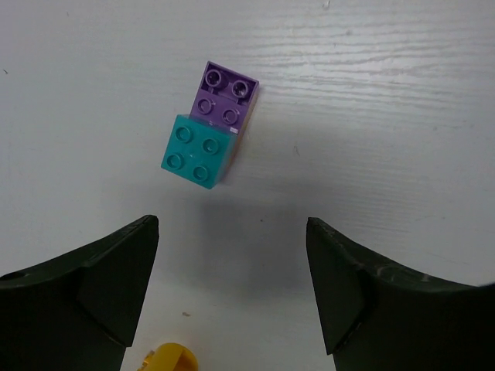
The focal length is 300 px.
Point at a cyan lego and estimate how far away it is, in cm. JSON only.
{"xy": [198, 152], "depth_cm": 16.3}
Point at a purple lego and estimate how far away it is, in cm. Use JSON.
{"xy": [226, 96], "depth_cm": 17.4}
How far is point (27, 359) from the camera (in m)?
0.07
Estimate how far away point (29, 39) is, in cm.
21.0
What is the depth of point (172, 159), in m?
0.17
